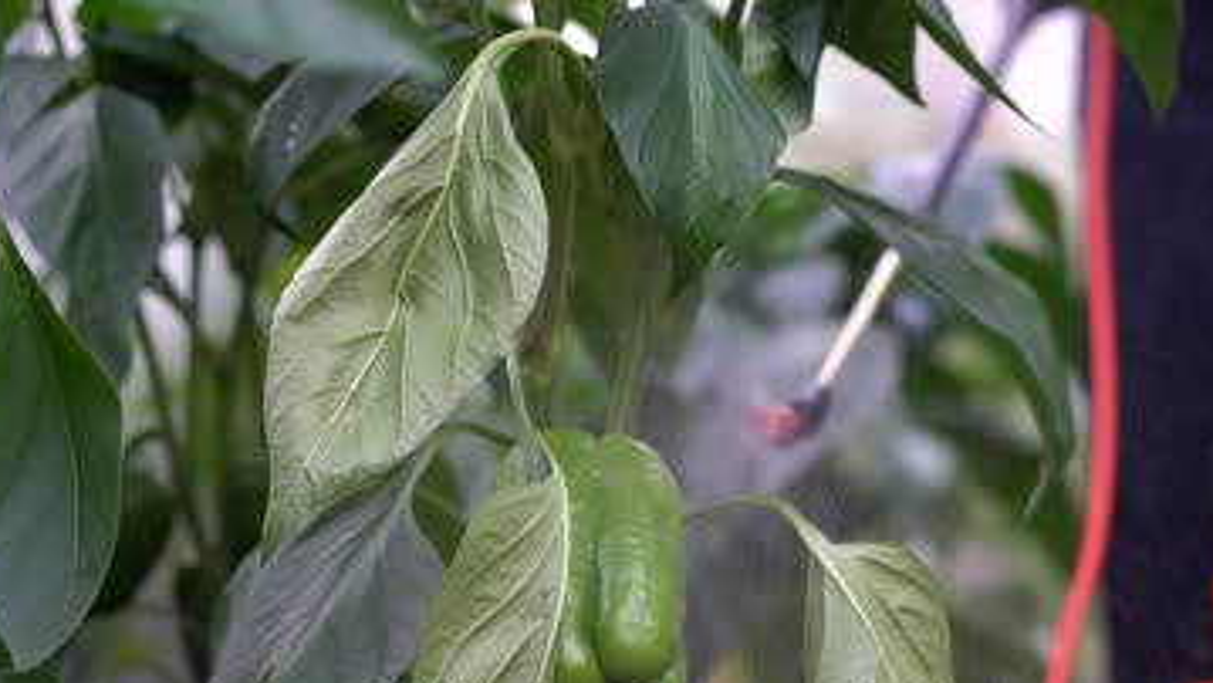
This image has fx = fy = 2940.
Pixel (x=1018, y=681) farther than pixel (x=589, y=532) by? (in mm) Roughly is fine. about 836 millimeters
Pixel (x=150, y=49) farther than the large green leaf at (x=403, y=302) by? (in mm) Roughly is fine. about 254 millimeters
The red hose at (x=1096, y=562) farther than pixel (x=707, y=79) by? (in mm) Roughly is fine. about 358 millimeters
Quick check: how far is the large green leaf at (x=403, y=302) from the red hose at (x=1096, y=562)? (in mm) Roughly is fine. about 494 millimeters
